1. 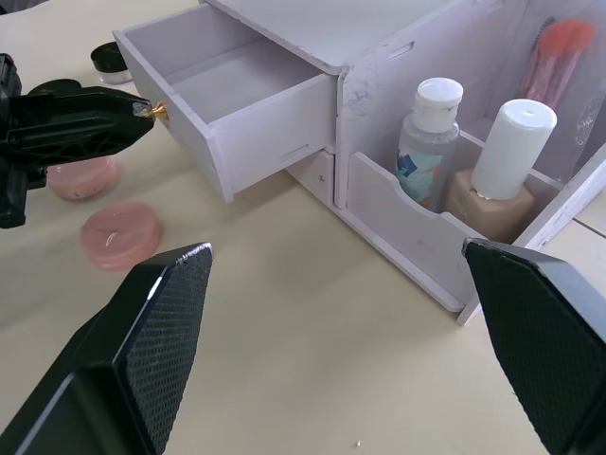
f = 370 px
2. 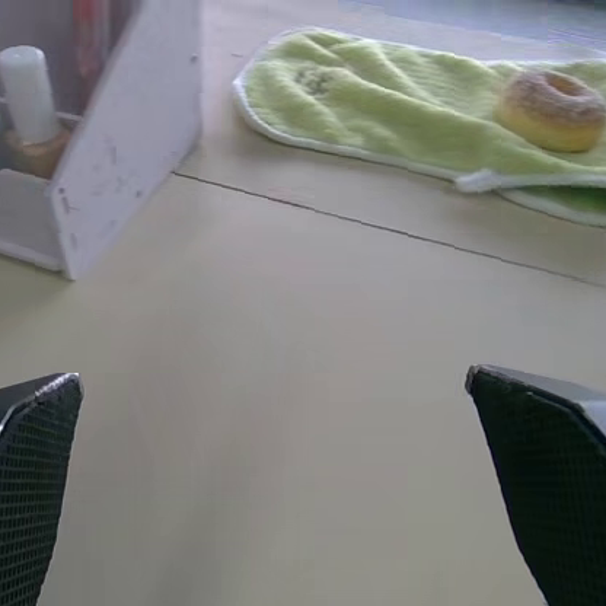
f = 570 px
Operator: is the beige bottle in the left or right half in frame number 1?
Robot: Right
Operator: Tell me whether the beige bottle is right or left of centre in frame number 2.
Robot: Left
